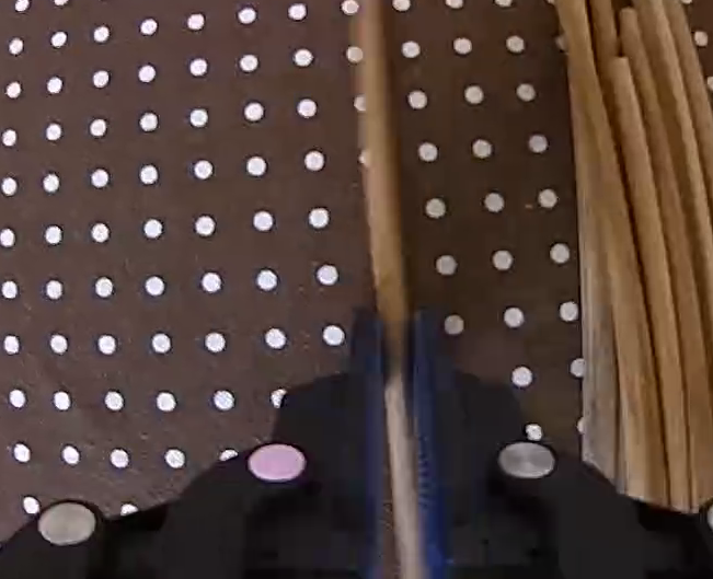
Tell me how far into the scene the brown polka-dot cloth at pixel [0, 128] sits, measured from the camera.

around 13 centimetres

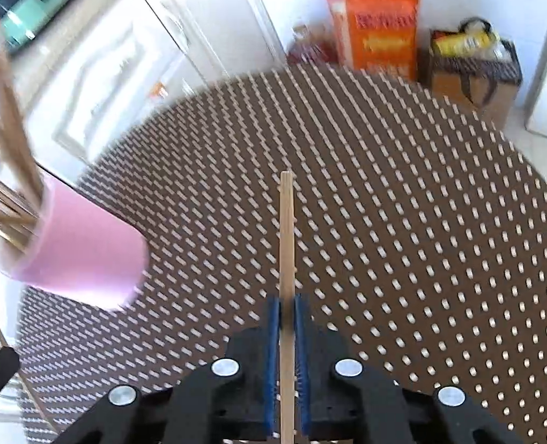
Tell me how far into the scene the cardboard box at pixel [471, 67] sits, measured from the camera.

around 70 centimetres

